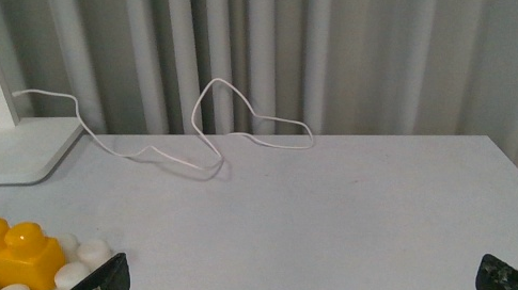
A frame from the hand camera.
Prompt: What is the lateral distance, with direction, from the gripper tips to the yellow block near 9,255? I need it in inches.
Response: 7.7 in to the left

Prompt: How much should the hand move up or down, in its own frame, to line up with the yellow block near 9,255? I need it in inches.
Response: 5.7 in down

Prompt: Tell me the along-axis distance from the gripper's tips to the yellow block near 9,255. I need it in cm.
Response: 16.4 cm

